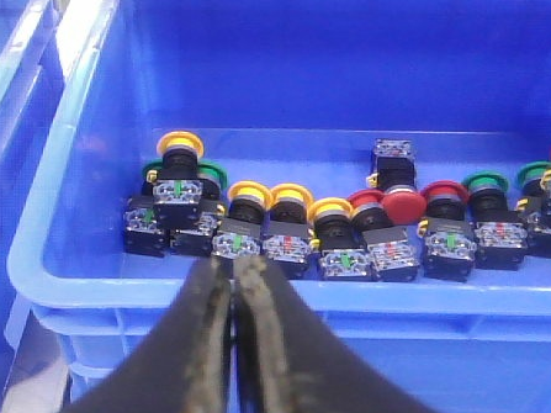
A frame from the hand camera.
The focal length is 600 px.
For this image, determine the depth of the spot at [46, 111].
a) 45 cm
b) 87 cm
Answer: a
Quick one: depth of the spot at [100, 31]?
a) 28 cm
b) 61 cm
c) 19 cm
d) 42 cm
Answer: d
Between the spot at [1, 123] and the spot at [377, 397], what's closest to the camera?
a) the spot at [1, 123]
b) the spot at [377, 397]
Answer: b
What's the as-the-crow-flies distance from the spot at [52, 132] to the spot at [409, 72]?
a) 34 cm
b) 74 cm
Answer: a
